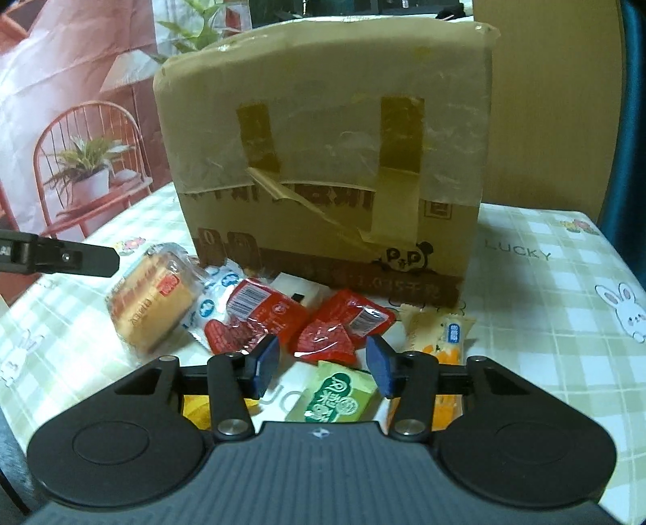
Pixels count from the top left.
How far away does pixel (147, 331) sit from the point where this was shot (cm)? about 21.4 cm
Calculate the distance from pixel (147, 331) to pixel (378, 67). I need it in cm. about 25.8 cm
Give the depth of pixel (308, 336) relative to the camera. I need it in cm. about 22.5 cm
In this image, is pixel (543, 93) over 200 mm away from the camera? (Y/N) Y
